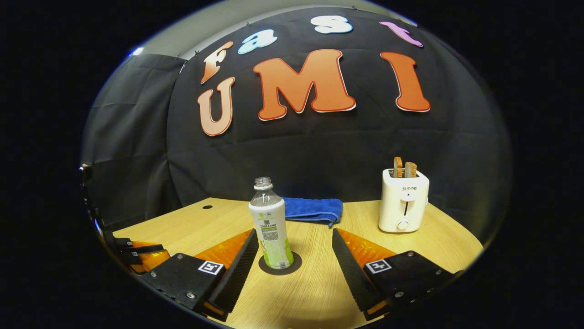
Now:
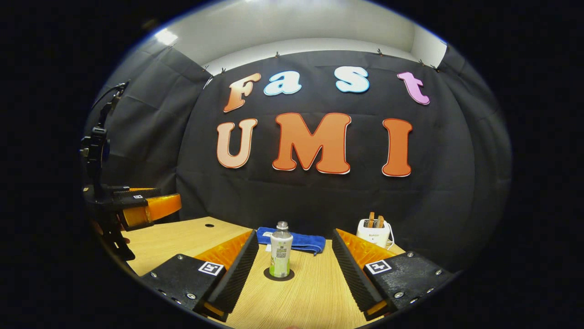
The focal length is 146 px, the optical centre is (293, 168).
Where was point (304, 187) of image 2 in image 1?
[303, 135]
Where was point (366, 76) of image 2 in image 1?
[346, 21]
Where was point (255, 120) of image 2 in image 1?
[232, 78]
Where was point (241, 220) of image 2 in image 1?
[240, 193]
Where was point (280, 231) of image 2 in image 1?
[261, 195]
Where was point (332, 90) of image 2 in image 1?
[312, 33]
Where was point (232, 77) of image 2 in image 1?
[205, 54]
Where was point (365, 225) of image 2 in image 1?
[391, 175]
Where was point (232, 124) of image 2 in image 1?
[211, 90]
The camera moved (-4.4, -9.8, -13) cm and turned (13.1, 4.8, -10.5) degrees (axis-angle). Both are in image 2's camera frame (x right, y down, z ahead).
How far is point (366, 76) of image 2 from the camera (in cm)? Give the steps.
Match in image 1: (346, 21)
Lens distortion: too large to triangulate
Depth: about 63.6 cm
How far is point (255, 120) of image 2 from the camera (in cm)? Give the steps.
Match in image 1: (232, 78)
Lens distortion: too large to triangulate
Depth: about 70.7 cm
